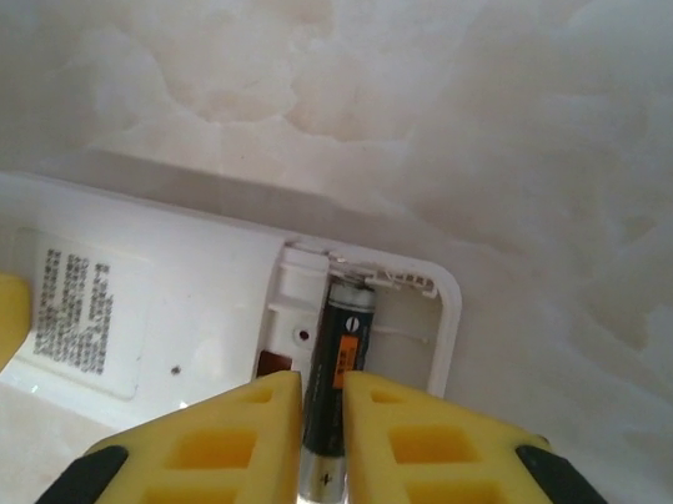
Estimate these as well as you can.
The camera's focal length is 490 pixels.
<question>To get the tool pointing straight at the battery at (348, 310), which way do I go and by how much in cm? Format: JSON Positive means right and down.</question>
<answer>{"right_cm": 0.5, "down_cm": -1.2}</answer>
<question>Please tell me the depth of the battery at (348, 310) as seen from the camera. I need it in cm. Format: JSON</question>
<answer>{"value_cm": 9.7}</answer>
